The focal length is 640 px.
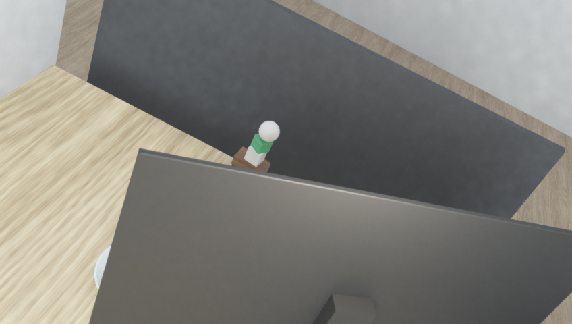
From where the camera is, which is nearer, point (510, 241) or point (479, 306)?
point (510, 241)

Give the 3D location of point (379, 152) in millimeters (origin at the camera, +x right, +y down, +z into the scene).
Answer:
(219, -21, 1501)

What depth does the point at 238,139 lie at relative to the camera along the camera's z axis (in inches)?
63.14

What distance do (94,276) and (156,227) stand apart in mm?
374

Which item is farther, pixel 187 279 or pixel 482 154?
pixel 482 154

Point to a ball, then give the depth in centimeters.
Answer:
(269, 131), 119.6 centimeters

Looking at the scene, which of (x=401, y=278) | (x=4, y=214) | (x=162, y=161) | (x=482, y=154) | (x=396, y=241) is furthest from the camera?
(x=482, y=154)

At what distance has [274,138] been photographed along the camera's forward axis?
3.958 feet

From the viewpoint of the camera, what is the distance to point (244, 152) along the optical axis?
1268mm

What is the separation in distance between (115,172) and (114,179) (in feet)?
0.07

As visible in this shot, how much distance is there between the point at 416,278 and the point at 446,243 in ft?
0.22

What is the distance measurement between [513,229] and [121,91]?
1.16 m

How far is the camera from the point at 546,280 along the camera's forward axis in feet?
2.69

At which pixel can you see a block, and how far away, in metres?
[254, 156], 1.239 metres

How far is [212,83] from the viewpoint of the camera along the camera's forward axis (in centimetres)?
154.2

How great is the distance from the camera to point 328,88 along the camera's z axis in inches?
57.29

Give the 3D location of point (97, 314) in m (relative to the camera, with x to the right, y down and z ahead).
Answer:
(-0.221, 0.178, 0.749)

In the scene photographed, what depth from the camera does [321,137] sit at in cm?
152.7

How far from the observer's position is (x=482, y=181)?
1457 mm
